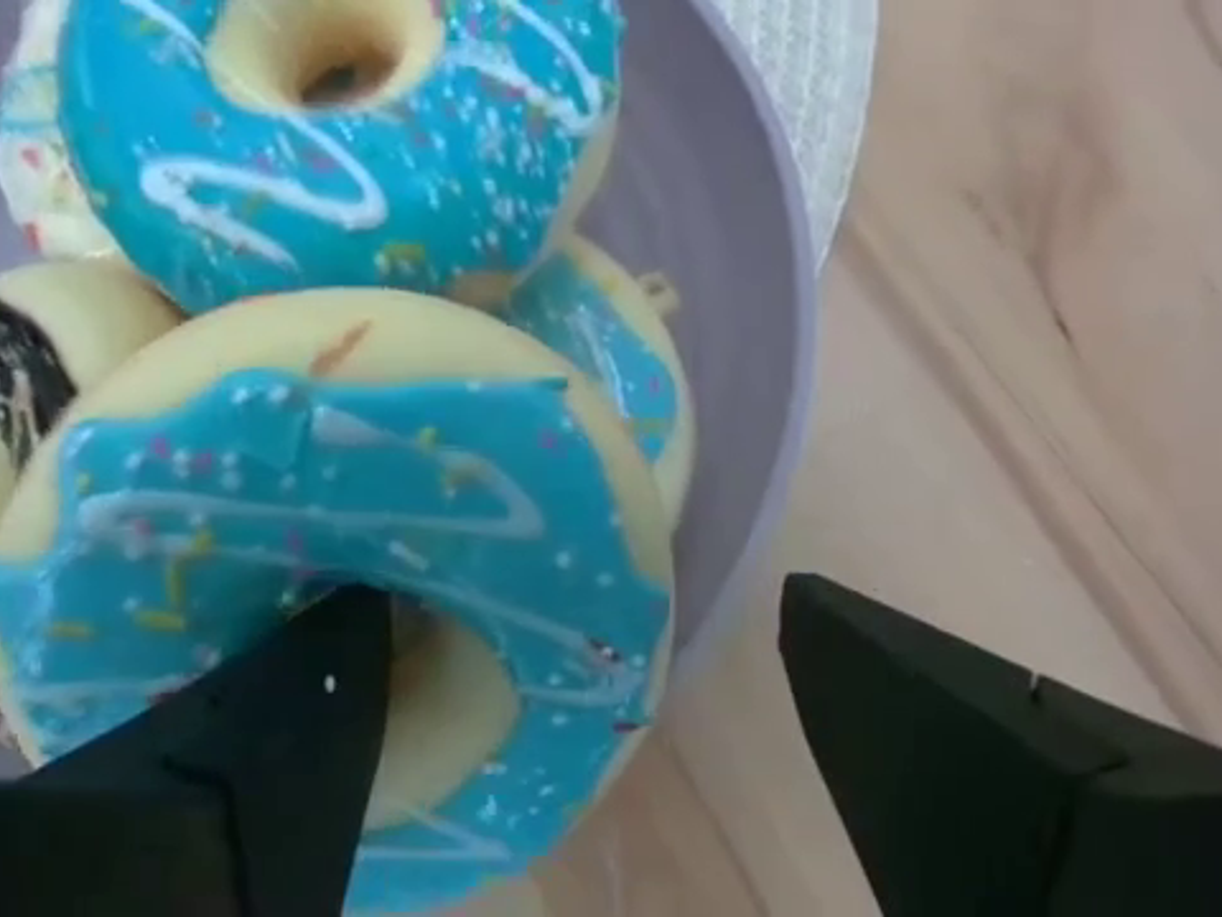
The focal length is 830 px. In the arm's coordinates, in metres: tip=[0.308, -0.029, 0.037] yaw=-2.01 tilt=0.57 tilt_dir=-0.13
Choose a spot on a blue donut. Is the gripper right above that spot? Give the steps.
Blue donut: at (395, 192)
Where the gripper would land: (588, 605)
Gap right in the image ≈ -0.022 m
Gap up in the image ≈ 0.051 m
Image right, in the arm's axes = (cos(yaw), sin(yaw)) = (cos(-2.01), sin(-2.01)) = (-0.425, -0.905)
Image up, in the arm's axes = (-sin(yaw), cos(yaw)) = (0.905, -0.425)
Move = gap right × image right + gap up × image up = -0.022 × (-0.425, -0.905) + 0.051 × (0.905, -0.425) = (0.056, -0.002) m
Target = tip + move = (0.308, -0.029) + (0.056, -0.002) = (0.364, -0.031) m
Length of the move = √(0.056² + (-0.002)²) = 0.056 m
Lined up (within 0.02 m)? 0.056 ≥ 0.02, so no
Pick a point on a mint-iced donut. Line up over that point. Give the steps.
Mint-iced donut: at (344, 434)
Where the gripper would land: (588, 605)
Gap right in the image ≈ -0.021 m
Gap up in the image ≈ 0.017 m
Image right, in the arm's axes = (cos(yaw), sin(yaw)) = (cos(-2.01), sin(-2.01)) = (-0.425, -0.905)
Image up, in the arm's axes = (-sin(yaw), cos(yaw)) = (0.905, -0.425)
Move = gap right × image right + gap up × image up = -0.021 × (-0.425, -0.905) + 0.017 × (0.905, -0.425) = (0.024, 0.012) m
Target = tip + move = (0.308, -0.029) + (0.024, 0.012) = (0.332, -0.017) m
Length of the move = √(0.024² + 0.012²) = 0.027 m
Lined up to begin with (within 0.02 m)? 0.027 ≥ 0.02, so no
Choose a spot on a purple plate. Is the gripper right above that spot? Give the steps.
Purple plate: at (696, 217)
Where the gripper would land: (588, 605)
Gap right in the image ≈ 0.017 m
Gap up in the image ≈ 0.069 m
Image right, in the arm's axes = (cos(yaw), sin(yaw)) = (cos(-2.01), sin(-2.01)) = (-0.425, -0.905)
Image up, in the arm's axes = (-sin(yaw), cos(yaw)) = (0.905, -0.425)
Move = gap right × image right + gap up × image up = 0.017 × (-0.425, -0.905) + 0.069 × (0.905, -0.425) = (0.055, -0.045) m
Target = tip + move = (0.308, -0.029) + (0.055, -0.045) = (0.363, -0.074) m
Length of the move = √(0.055² + (-0.045)²) = 0.071 m
Lined up (within 0.02 m)? 0.071 ≥ 0.02, so no
